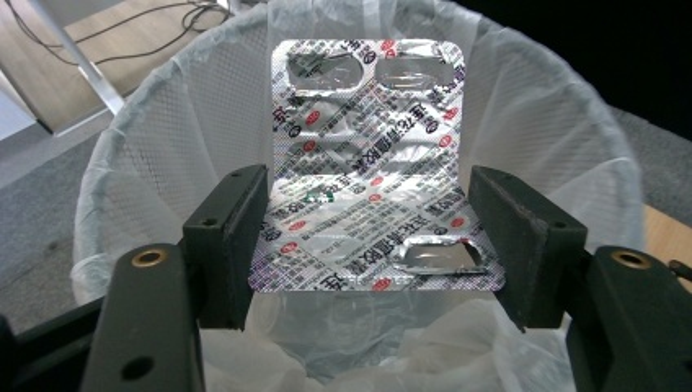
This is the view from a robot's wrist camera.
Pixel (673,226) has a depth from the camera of 16.4 inches.
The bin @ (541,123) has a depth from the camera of 7.4 inches.
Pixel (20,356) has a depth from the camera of 2.5 inches.
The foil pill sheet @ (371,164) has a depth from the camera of 5.0 inches.
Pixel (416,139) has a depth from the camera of 5.0 inches.
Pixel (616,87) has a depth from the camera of 42.2 inches.
